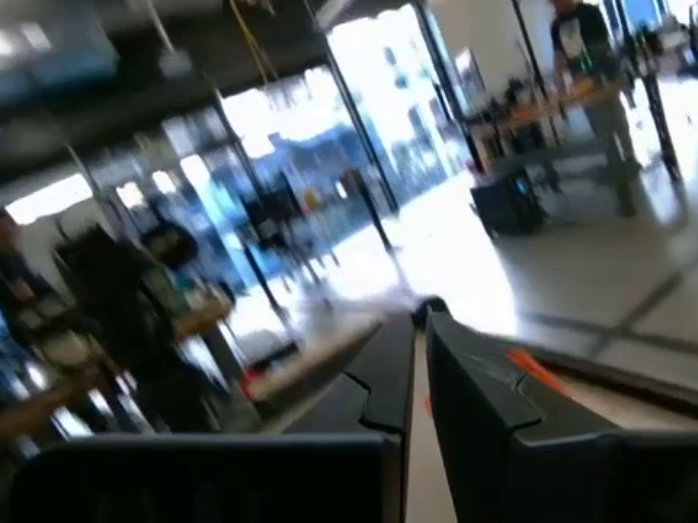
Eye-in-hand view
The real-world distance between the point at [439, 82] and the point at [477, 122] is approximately 72 centimeters.
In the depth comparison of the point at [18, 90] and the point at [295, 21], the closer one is the point at [18, 90].
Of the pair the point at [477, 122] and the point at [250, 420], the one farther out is the point at [477, 122].
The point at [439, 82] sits 438 centimeters from the camera.
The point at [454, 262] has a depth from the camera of 350 centimeters.
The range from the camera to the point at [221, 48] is 399 centimeters.
